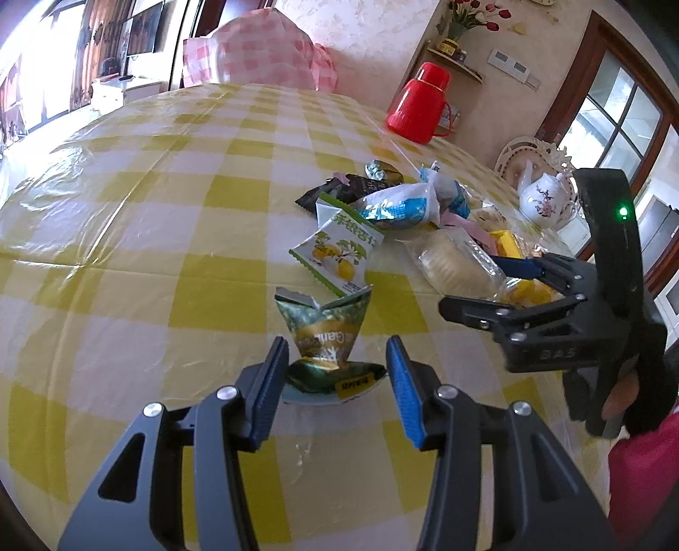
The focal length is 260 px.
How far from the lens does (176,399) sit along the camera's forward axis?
0.315 ft

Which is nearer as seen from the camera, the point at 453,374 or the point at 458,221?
the point at 453,374

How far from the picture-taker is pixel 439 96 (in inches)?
20.60

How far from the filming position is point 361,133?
0.48 metres

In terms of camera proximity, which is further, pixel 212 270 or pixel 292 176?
pixel 292 176

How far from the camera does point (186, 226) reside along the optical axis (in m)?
0.17

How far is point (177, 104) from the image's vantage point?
351mm

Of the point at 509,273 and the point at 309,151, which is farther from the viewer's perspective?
the point at 309,151

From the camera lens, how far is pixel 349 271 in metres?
0.17

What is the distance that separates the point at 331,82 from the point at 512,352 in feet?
4.73

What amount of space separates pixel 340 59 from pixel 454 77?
0.62 m

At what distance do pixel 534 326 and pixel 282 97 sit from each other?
71.0 cm

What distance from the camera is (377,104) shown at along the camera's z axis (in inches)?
43.39

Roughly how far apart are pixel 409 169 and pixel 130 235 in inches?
16.52

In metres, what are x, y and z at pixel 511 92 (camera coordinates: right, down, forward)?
(0.936, -1.011, 0.904)

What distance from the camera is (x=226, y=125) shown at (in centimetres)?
31.9

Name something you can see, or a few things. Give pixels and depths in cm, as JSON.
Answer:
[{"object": "yellow-and-white checked table", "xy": [149, 237], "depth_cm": 14.8}, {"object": "white-and-green lemon-printed sachet", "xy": [335, 248], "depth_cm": 16.7}]

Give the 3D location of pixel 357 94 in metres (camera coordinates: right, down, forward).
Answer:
(0.095, -0.953, 1.110)
